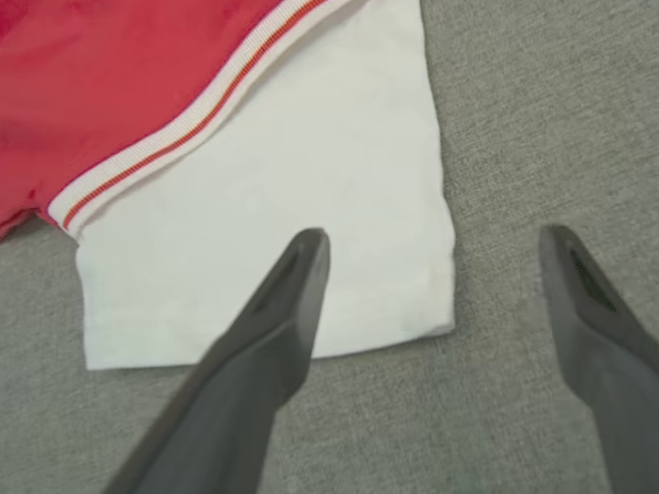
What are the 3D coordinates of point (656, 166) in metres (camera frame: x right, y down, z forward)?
(0.079, -0.019, 0.117)

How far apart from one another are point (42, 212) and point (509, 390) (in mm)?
176

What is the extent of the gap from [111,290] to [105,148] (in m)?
0.056

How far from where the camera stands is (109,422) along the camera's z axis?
0.602ft

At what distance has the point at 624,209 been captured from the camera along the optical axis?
4.70 inches

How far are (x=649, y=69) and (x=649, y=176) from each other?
3.1 centimetres

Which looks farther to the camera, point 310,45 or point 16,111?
point 16,111

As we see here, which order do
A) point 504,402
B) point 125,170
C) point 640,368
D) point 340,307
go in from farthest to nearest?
point 125,170, point 340,307, point 504,402, point 640,368

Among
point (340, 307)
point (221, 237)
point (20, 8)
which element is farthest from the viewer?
point (20, 8)

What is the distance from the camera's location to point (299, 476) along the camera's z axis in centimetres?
14.7

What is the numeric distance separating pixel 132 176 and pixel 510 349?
138mm

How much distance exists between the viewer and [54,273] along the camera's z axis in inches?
8.60

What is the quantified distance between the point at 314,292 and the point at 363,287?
50 mm

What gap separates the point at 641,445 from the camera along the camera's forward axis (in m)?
0.063

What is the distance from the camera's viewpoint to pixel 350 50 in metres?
0.172

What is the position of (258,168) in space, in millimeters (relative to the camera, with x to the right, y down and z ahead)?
(-23, -25, 176)

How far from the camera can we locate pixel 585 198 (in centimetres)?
12.4

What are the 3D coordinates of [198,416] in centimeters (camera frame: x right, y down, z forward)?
(-1.6, 2.1, 7.2)

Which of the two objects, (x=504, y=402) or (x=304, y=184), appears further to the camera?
(x=304, y=184)

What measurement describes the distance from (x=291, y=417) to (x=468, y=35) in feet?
0.405

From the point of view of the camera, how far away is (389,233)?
5.74 inches

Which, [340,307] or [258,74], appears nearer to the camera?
[340,307]

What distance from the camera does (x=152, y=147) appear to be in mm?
198
